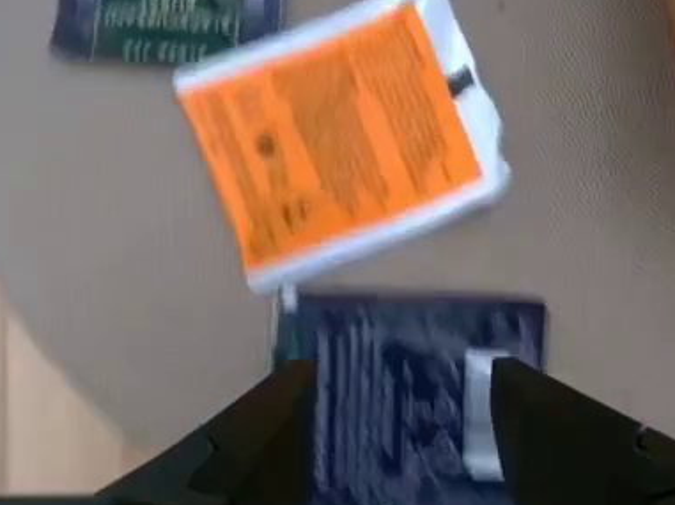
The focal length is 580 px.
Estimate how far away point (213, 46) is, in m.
0.163
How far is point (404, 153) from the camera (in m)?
0.160
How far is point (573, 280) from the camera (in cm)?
16.5
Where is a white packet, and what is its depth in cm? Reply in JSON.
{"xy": [296, 107], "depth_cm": 16.0}
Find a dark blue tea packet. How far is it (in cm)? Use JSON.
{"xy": [146, 13], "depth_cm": 16.4}
